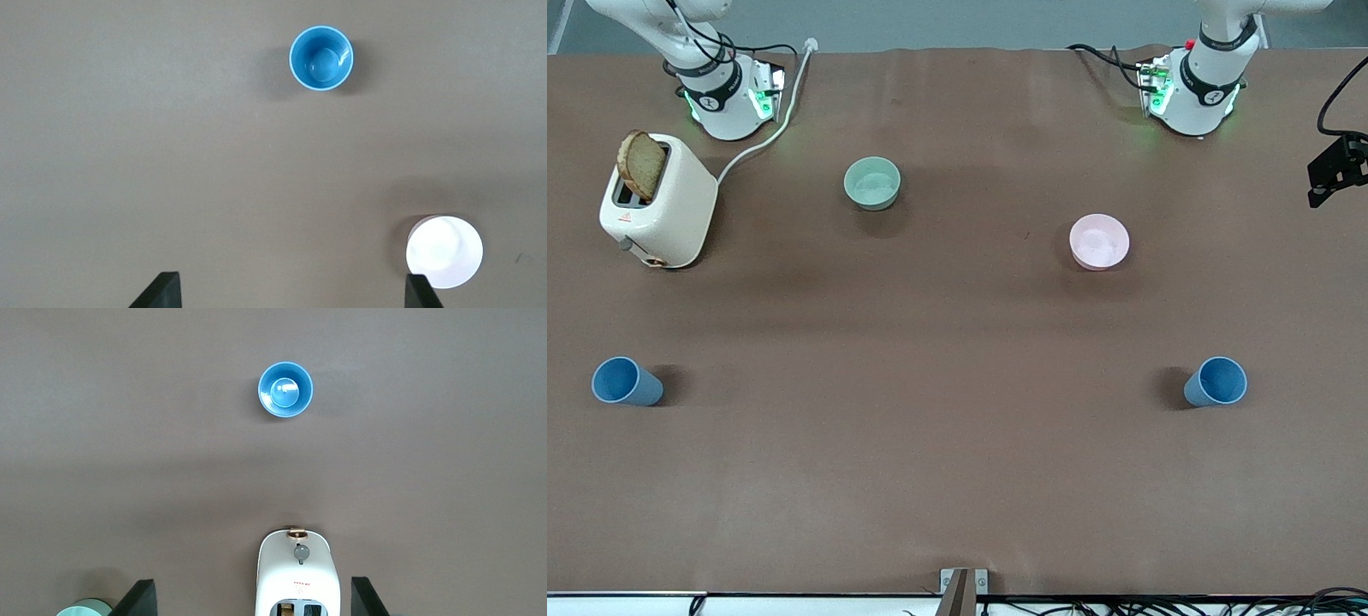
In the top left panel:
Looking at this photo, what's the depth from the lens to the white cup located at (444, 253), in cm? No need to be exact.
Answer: Maybe 63 cm.
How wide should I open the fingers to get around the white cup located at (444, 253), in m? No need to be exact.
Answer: That'd be about 0.12 m.
